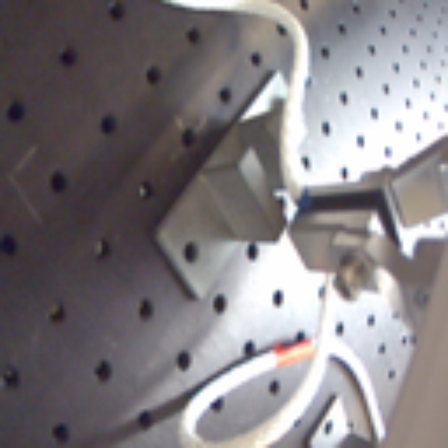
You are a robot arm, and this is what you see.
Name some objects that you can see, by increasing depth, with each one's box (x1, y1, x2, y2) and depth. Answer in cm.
gray metal bracket: [158, 74, 287, 298]; 14.7 cm
white cable: [329, 340, 385, 441]; 20.1 cm
small metal plate: [308, 396, 350, 448]; 20.6 cm

